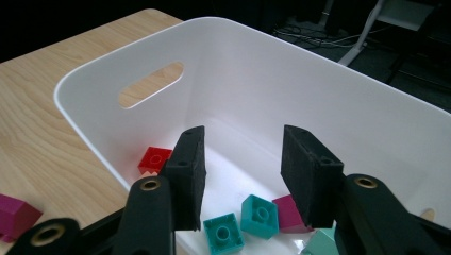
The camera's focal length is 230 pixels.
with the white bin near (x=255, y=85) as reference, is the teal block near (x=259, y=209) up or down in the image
down
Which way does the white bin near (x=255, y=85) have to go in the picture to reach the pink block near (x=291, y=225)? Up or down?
down
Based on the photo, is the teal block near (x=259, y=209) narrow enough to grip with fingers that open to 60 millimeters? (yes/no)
Yes
